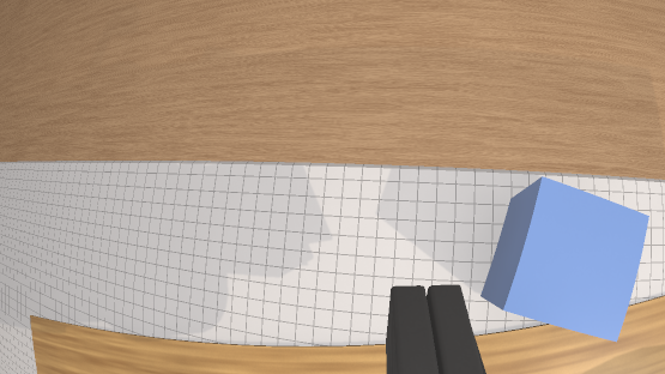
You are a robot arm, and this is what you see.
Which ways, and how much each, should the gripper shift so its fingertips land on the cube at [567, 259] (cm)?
Go 4.6 centimetres to the right, 0.9 centimetres up and 1.0 centimetres forward.

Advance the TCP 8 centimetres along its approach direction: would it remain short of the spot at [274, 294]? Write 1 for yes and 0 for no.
0

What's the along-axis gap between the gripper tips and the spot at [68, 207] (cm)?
9.1 centimetres ahead.

